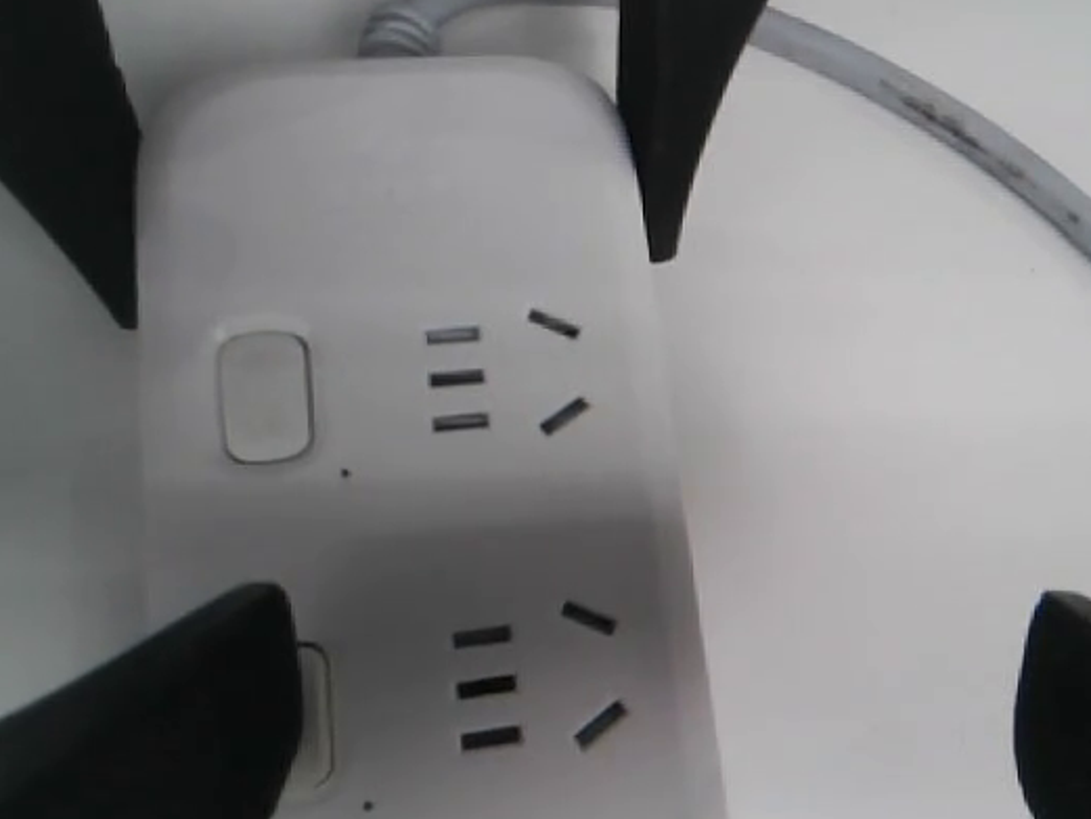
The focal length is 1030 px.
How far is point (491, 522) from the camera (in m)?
0.135
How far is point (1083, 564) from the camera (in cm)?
18.4
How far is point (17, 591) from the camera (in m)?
0.153
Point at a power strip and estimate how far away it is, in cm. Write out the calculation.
Location: (405, 396)
Edge pixels: (148, 571), (679, 496)
Size in the image = √((679 - 148)² + (571 - 496)²) = 536 px
True size ≈ 6.8 cm
Depth = focal length × true size / size in the image = 1030 × 6.8 / 536 = 13.1 cm
